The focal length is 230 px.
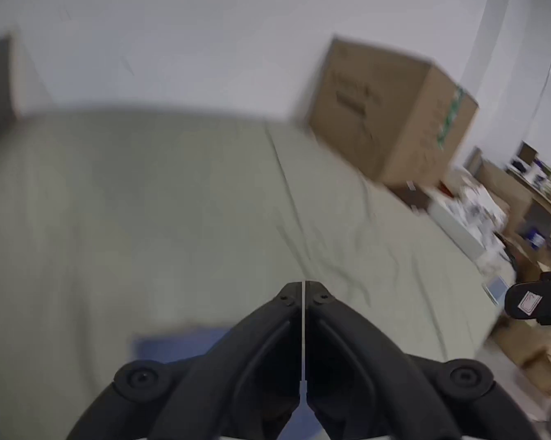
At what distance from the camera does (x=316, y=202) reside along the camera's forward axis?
1.994ft

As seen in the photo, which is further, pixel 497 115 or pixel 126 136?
pixel 497 115

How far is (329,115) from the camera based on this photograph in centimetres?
102.9

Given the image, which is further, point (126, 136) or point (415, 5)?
point (415, 5)

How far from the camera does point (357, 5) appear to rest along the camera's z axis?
770 millimetres

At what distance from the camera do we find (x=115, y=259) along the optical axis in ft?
1.073

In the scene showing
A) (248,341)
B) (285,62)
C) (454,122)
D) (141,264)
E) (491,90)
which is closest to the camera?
(248,341)

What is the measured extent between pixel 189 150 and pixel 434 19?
1.721 m

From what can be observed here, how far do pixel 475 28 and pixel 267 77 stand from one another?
6.339ft

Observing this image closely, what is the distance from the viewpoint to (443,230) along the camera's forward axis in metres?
0.691

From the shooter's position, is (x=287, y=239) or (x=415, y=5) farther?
(x=415, y=5)

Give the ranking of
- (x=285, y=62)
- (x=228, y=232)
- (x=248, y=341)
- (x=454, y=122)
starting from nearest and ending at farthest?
1. (x=248, y=341)
2. (x=228, y=232)
3. (x=454, y=122)
4. (x=285, y=62)

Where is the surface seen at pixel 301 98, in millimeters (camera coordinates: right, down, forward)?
(124, -627, 1084)

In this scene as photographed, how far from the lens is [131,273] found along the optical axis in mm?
322

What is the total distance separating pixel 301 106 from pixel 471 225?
38.57 inches

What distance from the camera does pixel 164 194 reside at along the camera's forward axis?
47.5 centimetres

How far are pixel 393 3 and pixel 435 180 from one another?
1.045 metres

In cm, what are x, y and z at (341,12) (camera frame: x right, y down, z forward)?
(29.9, -100.9, 78.8)

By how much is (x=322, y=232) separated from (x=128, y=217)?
408 mm

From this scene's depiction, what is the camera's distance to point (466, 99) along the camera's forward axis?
671 mm

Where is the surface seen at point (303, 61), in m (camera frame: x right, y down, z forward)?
(0.120, -0.763, 0.944)

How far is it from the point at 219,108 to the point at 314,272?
88.8 cm

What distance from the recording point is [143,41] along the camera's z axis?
64.4cm
